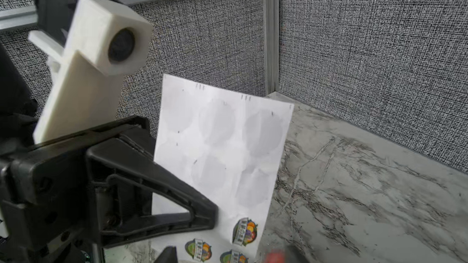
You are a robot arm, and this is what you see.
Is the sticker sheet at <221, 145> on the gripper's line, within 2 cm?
no

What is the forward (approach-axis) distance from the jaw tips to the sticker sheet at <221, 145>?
4.3 cm

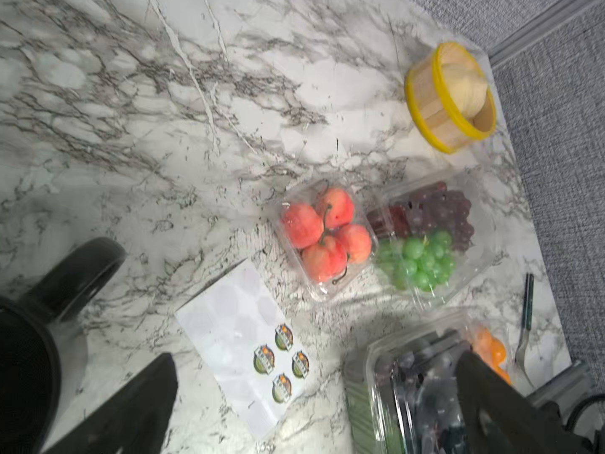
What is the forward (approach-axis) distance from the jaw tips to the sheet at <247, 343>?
10.1 cm

